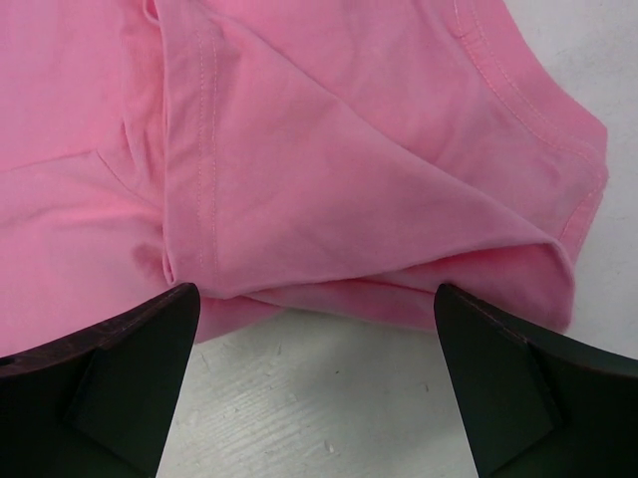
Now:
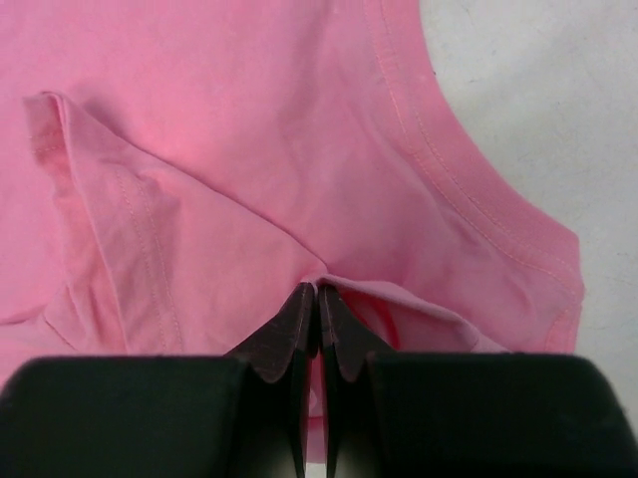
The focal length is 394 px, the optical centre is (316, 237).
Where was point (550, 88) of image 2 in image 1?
out of view
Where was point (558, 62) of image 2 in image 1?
out of view
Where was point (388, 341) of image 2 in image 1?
moved
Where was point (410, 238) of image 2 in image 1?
[453, 113]
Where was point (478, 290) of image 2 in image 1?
[511, 167]
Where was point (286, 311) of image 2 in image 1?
on the gripper
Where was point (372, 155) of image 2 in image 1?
[424, 34]
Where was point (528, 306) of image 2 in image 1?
[556, 186]
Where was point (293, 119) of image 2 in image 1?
out of view
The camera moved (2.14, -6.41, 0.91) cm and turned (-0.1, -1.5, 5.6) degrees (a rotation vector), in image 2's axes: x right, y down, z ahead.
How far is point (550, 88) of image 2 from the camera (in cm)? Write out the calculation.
Same point in image 1: out of view, so can't triangulate
Depth by eye ≈ 17.2 cm
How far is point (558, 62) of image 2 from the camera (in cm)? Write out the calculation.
Same point in image 1: out of view, so can't triangulate
Depth by eye ≈ 17.1 cm
